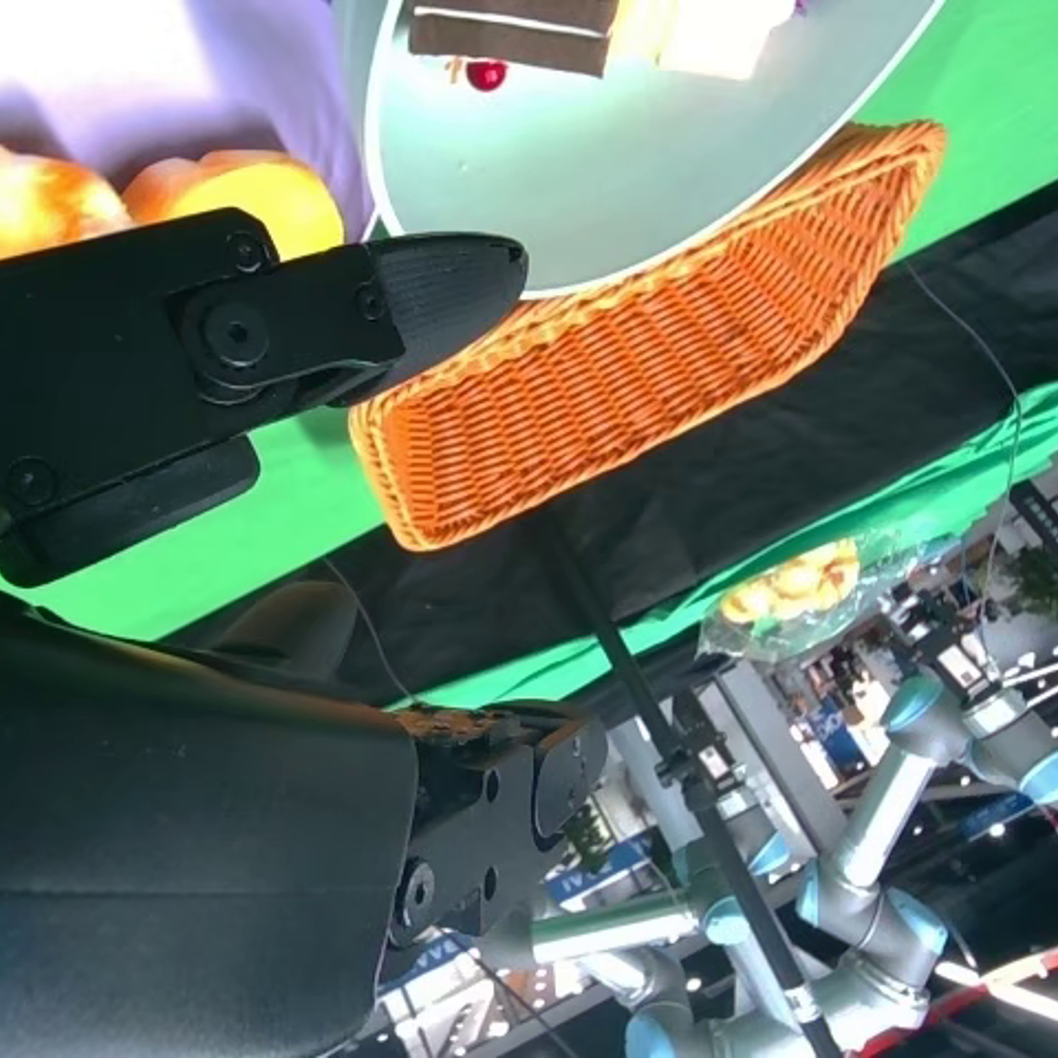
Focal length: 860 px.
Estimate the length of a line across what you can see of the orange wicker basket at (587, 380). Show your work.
Real size ≈ 28.6 cm
Opposite edges: (378, 494), (919, 197)
Size in pixels = √((919 − 378)² + (494 − 197)²) = 617 px
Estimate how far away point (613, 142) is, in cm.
32.7
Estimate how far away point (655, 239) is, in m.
0.324
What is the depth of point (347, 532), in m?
0.626
